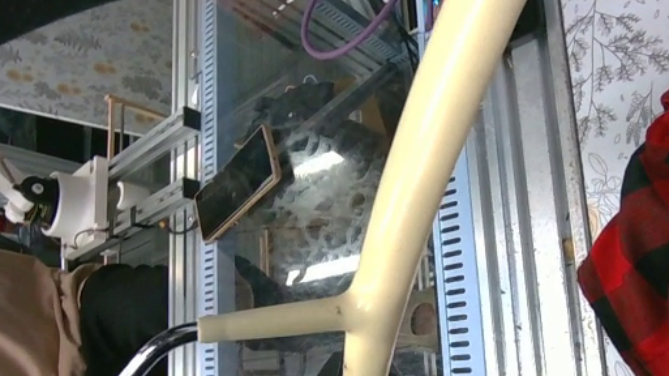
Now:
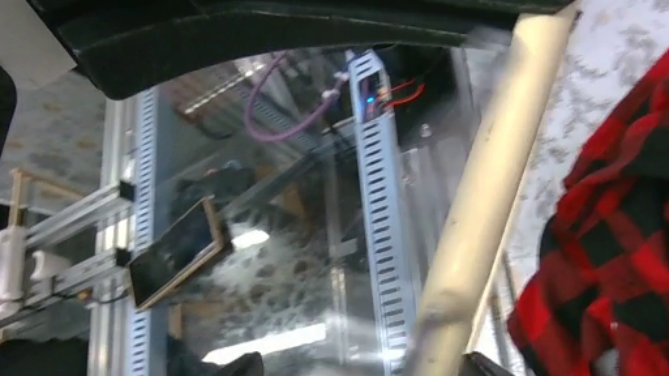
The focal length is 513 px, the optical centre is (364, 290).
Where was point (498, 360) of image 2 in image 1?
[567, 314]
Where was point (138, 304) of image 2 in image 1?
[205, 237]
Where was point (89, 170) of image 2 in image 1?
hidden
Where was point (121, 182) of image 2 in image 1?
[186, 110]
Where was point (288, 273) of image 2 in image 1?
[345, 207]
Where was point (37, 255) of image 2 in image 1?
[119, 185]
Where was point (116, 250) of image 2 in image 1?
[184, 181]
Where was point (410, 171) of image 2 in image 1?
hidden
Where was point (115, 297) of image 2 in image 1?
[187, 227]
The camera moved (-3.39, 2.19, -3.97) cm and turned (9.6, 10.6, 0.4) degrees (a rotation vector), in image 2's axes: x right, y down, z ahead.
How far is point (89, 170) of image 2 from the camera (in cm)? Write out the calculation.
Match in image 1: hidden, so can't triangulate
Depth ≈ 214.4 cm
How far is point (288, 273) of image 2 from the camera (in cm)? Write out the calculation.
Match in image 1: (345, 207)
Lens distortion: small
With the camera's turn undone = (345, 207) rotated by (-9.6, -10.6, -0.4) degrees = (249, 293)
Parallax in x = 249 - 288 = -39 px
Pixels from centre = 249 - 364 = -115 px
Depth = (focal length * move right - pixels from centre * move ahead) / parallax = (513 * (-3.39) - (-115) * (-3.97)) / (-39) = (-1739.07 - 456.55) / (-39) = -2195.62 / (-39) = 56.3 cm
